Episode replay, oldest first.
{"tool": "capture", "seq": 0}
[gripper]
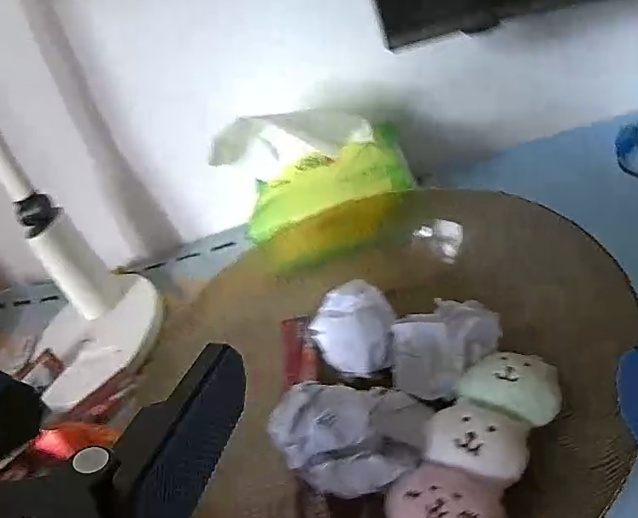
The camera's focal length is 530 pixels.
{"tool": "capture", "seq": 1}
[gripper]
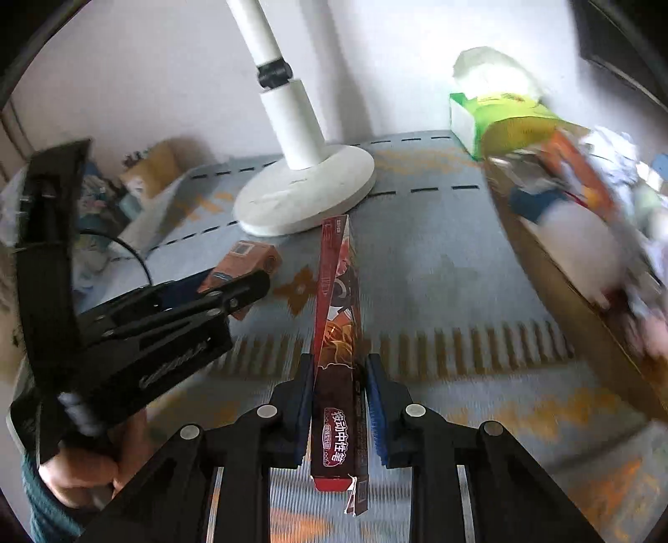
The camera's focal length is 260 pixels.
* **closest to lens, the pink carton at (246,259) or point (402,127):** the pink carton at (246,259)
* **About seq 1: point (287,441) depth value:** 6.8 centimeters
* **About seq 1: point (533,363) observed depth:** 10.3 centimeters
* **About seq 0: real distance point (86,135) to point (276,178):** 18.1 centimeters
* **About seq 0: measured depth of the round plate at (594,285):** 22.3 centimeters
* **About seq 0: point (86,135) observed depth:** 42.3 centimeters
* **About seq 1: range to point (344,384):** 9.7 centimeters
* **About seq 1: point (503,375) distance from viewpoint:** 10.6 centimeters
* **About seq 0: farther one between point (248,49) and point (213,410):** point (248,49)
